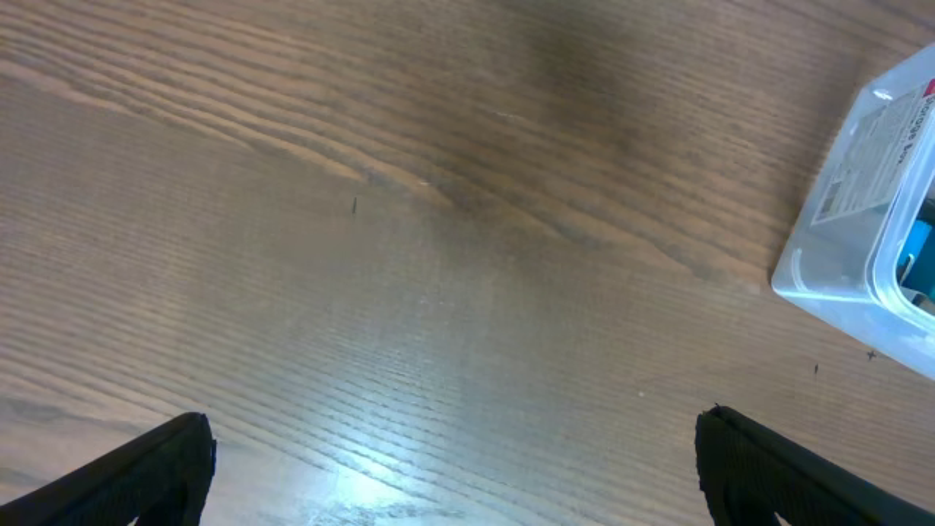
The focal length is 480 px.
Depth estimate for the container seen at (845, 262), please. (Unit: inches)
Approximately 9.7 in.
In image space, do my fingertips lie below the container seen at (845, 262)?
Yes.
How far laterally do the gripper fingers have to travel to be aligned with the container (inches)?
Should be 7.8 in right.
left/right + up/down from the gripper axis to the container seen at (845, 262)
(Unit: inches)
Move 7.8 in right and 1.4 in down.
